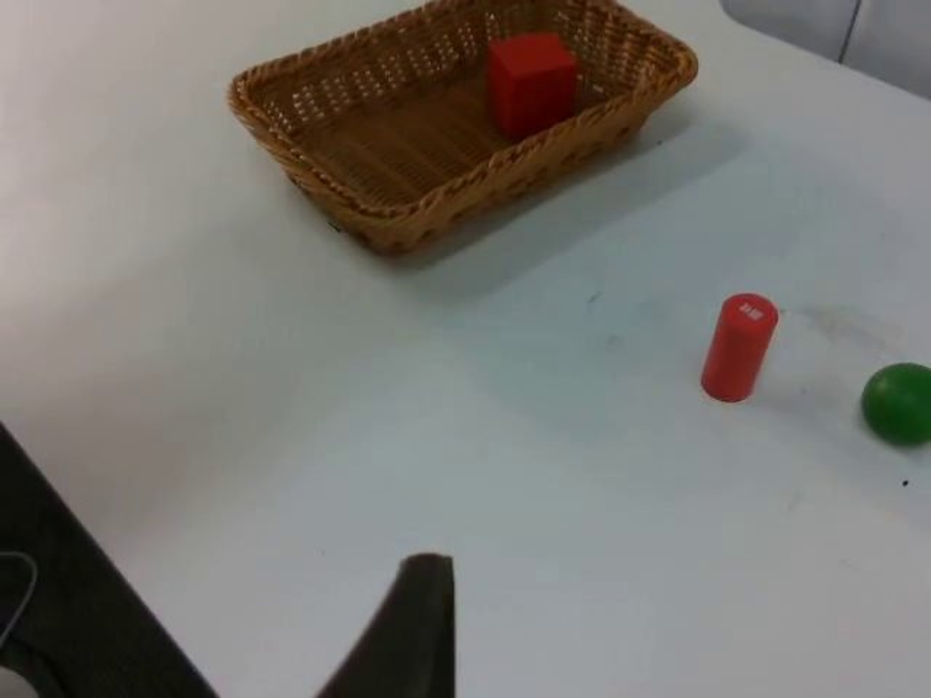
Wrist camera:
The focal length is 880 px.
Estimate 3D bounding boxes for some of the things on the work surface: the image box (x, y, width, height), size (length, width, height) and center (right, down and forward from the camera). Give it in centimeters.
1. red cylinder: [701, 294, 77, 109]; [2.8, 2.4, 6.0]; [14.7, 0.3, 48.4] cm

